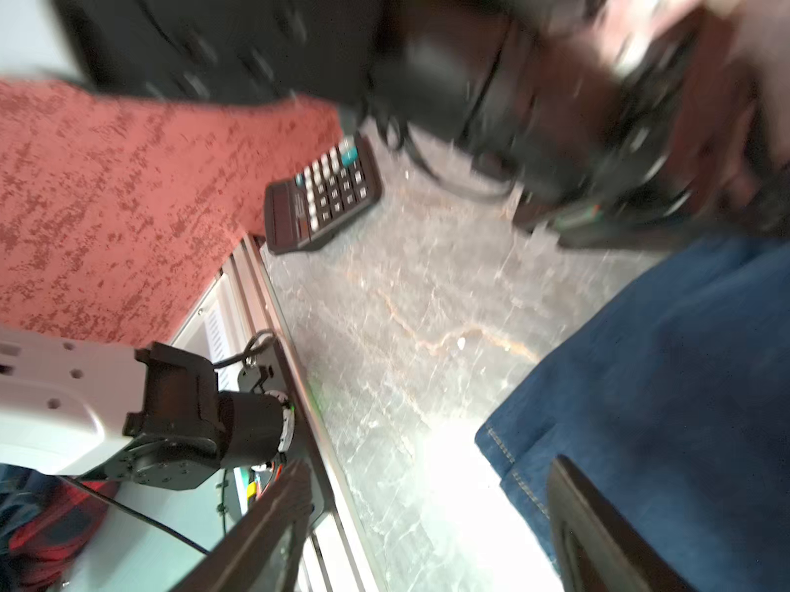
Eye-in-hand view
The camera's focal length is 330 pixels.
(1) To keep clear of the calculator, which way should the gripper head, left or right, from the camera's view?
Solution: Right.
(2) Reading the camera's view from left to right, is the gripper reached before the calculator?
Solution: No.
